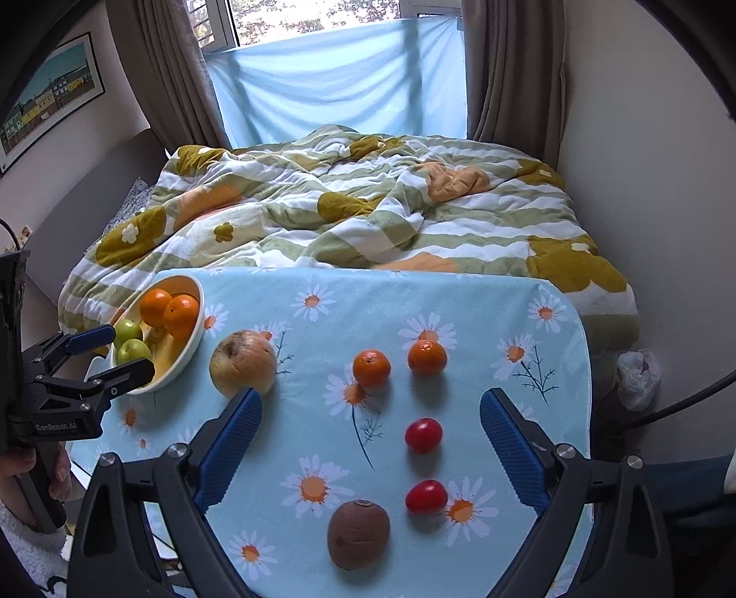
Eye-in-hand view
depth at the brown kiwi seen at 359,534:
168 mm.
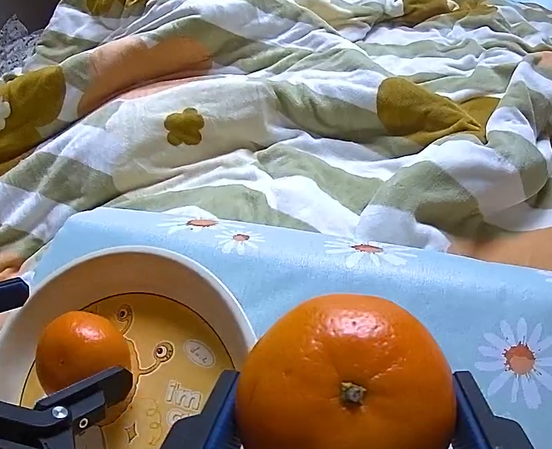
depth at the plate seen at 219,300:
226 mm.
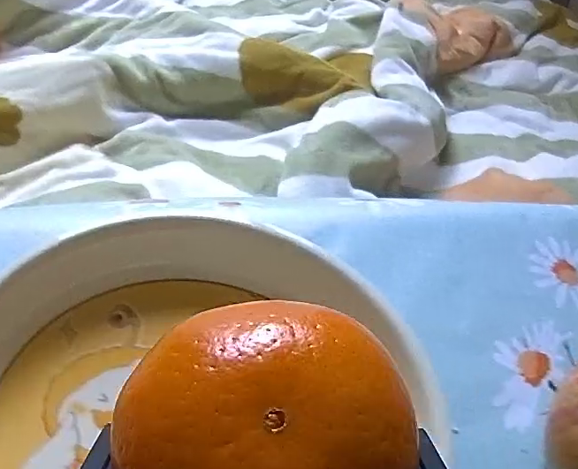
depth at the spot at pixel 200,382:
85 mm.
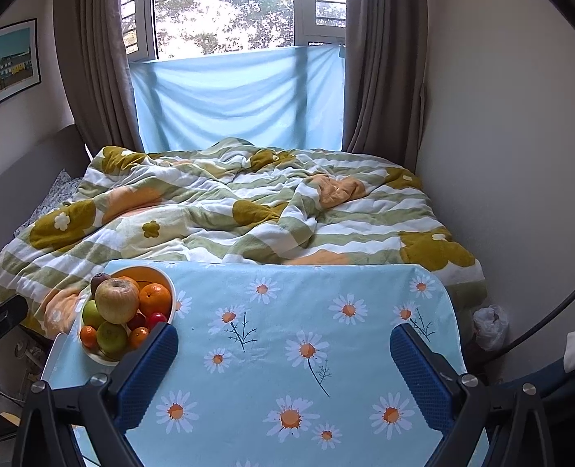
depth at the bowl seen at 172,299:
357 mm.
